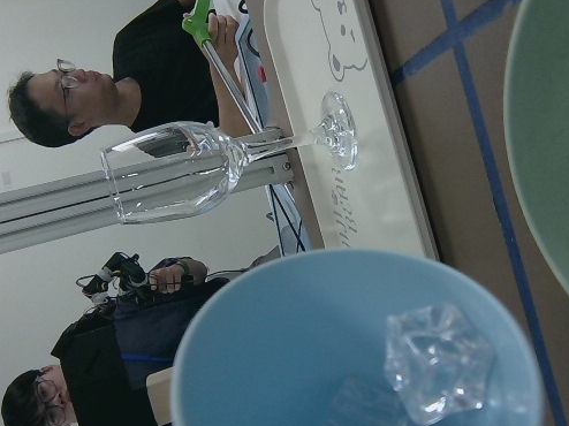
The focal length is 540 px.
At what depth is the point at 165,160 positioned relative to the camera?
0.412m

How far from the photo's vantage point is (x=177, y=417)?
0.159m

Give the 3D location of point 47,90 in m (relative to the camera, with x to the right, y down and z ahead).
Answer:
(-0.630, -0.328, 1.458)

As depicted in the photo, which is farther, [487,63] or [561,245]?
[487,63]

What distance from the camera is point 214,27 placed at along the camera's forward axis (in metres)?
1.129

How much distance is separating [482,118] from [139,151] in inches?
9.86

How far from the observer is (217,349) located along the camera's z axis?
17.9 centimetres

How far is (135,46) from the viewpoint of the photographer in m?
1.596

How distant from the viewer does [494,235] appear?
0.294 meters

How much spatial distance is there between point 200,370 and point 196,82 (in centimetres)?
147.3

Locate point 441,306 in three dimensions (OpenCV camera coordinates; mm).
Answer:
(53, 32, 180)

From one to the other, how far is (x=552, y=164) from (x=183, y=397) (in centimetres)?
13.8

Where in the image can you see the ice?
(439,363)

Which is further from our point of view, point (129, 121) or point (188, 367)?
point (129, 121)

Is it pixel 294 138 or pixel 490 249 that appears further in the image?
pixel 294 138

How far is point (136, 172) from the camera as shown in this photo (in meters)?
0.411

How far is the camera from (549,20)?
0.152m

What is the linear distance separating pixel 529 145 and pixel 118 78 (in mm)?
1611
